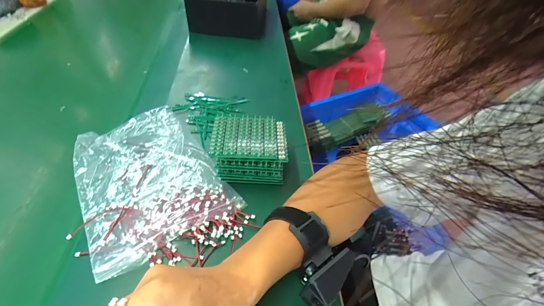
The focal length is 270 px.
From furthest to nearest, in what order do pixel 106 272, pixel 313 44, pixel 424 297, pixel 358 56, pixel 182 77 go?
pixel 358 56
pixel 313 44
pixel 182 77
pixel 424 297
pixel 106 272

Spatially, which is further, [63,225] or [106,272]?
[63,225]

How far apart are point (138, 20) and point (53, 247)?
45.31 inches

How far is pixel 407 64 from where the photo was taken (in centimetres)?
172.6

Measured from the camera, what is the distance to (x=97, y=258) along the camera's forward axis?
28.4 cm

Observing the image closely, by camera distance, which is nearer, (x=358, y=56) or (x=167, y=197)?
(x=167, y=197)

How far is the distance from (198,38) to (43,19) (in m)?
0.587

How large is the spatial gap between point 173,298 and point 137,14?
128.4 cm

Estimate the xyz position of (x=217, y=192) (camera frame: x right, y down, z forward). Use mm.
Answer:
(-74, 53, 362)

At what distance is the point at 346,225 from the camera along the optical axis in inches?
16.51

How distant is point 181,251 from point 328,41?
1.149 m

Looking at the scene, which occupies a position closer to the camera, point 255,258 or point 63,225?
point 255,258

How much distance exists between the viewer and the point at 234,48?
680 millimetres

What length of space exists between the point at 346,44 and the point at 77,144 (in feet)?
3.859

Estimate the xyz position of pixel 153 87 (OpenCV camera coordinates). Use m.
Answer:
(-0.231, -0.128, 0.525)

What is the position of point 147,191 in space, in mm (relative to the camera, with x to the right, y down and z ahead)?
(-166, 52, 361)

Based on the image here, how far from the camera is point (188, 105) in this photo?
1.628 ft

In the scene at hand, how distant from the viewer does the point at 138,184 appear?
36.4 centimetres

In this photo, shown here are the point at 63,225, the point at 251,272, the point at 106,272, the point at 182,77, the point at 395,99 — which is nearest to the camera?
the point at 251,272

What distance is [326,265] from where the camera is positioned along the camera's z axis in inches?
10.63

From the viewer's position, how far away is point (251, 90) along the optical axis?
1.966 ft

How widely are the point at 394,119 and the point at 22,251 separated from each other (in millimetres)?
1070

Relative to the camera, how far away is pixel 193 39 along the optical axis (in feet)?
2.213
